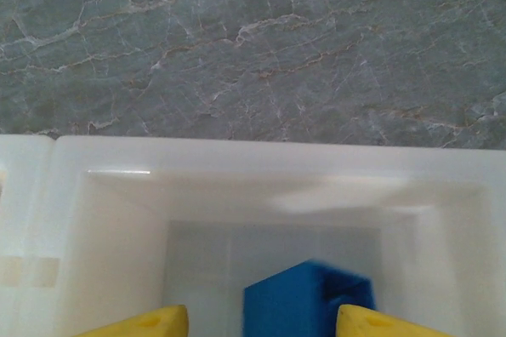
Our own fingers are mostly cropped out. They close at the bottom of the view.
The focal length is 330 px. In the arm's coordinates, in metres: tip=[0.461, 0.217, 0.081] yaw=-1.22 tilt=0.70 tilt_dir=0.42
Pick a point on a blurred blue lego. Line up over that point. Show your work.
Blurred blue lego: at (293, 327)
Spot straight below the gripper: (268, 311)
Offset right in the image ≈ 0.009 m
Offset up in the image ≈ -0.004 m
Image right, in the arm's axes = (cos(yaw), sin(yaw)) = (cos(-1.22), sin(-1.22)) = (0.344, -0.939)
Image up, in the arm's axes = (-sin(yaw), cos(yaw)) = (0.939, 0.344)
Move = offset right × image right + offset up × image up = 0.009 × (0.344, -0.939) + (-0.004) × (0.939, 0.344) = (-0.001, -0.010) m
New position = tip + move = (0.461, 0.217) + (-0.001, -0.010) = (0.460, 0.207) m
Distance to move = √((-0.001)² + (-0.010)²) = 0.010 m
Lined up already (within 0.02 m)? 0.010 < 0.02, so yes
